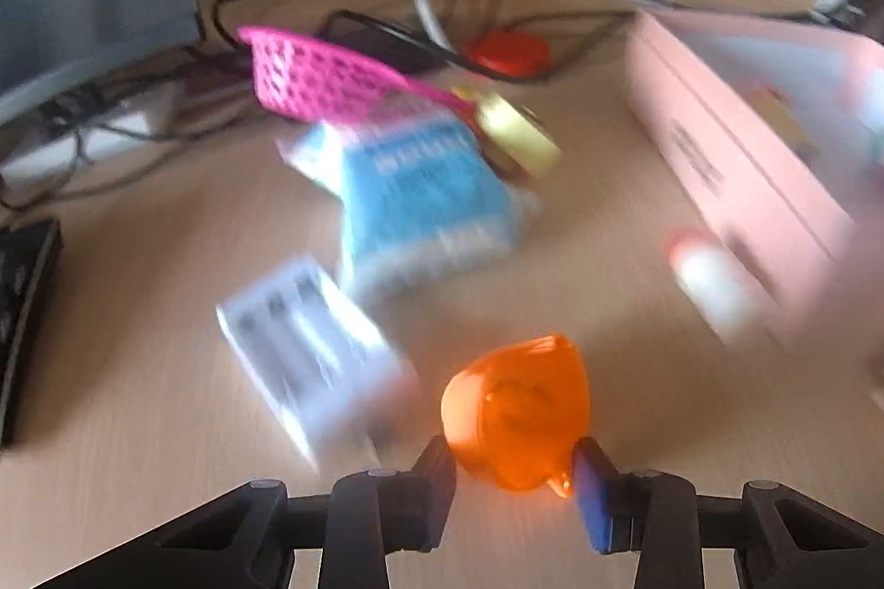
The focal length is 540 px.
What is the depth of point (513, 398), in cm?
13.8
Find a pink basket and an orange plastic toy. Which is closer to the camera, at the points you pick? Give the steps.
Pink basket: at (303, 77), depth: about 19.1 cm
Orange plastic toy: at (514, 415), depth: about 13.8 cm
Comparison: 13.8 < 19.1
Closer to the camera: orange plastic toy
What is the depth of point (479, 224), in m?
0.211
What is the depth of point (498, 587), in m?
0.150
